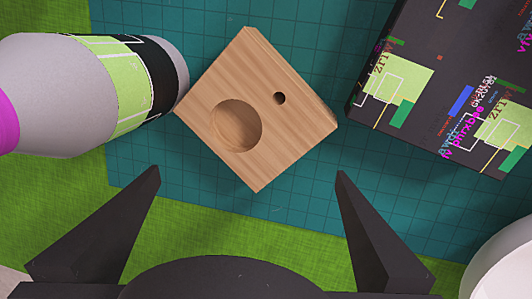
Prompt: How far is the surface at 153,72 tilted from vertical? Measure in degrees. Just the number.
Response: 0

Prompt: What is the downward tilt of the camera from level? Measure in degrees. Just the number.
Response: 66

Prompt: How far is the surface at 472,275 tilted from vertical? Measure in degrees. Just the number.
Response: 8

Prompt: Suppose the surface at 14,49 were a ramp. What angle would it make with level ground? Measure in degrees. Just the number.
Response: 61

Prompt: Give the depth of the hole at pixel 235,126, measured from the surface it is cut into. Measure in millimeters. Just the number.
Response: 12

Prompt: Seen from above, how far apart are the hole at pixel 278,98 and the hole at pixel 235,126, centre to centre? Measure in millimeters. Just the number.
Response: 31

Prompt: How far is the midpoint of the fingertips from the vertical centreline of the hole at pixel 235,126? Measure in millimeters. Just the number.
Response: 23

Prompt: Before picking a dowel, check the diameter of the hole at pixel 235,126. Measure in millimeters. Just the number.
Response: 32

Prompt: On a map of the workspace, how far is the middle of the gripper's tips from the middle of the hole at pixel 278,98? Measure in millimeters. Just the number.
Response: 38

